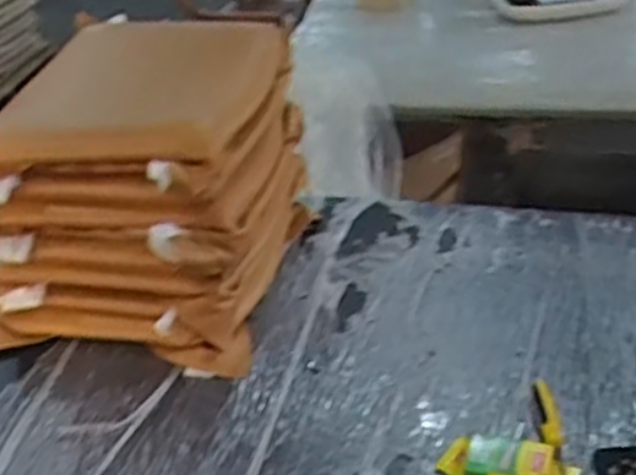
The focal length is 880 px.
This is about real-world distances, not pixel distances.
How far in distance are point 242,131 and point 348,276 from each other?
0.406 metres

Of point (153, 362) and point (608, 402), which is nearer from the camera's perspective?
point (608, 402)

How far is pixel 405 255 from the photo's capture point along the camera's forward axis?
1.616m

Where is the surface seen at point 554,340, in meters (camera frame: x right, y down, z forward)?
(0.378, 0.166, 1.406)

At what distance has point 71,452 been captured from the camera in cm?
128.9

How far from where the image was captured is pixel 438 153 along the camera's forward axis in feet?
9.147

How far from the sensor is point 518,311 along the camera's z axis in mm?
1493

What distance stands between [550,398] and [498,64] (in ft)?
4.392

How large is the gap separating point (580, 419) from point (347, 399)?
343 millimetres

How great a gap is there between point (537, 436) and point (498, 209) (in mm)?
515

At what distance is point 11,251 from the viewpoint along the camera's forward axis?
1401 mm

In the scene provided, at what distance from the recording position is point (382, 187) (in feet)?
8.475

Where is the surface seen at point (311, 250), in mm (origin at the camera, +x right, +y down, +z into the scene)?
(-12, 25, 1673)

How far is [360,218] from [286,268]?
0.707 feet

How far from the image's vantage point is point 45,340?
150.3cm

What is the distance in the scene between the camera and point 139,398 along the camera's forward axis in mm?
1360

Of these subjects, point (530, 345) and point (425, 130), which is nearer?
point (530, 345)

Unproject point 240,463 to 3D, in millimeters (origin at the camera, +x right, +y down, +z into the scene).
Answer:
(-111, 326, 1252)

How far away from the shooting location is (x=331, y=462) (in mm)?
1252

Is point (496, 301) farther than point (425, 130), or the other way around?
point (425, 130)

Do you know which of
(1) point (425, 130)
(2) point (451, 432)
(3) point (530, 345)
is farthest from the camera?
(1) point (425, 130)

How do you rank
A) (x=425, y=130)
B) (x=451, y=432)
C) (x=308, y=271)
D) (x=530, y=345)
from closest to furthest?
(x=451, y=432), (x=530, y=345), (x=308, y=271), (x=425, y=130)

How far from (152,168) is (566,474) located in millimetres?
723
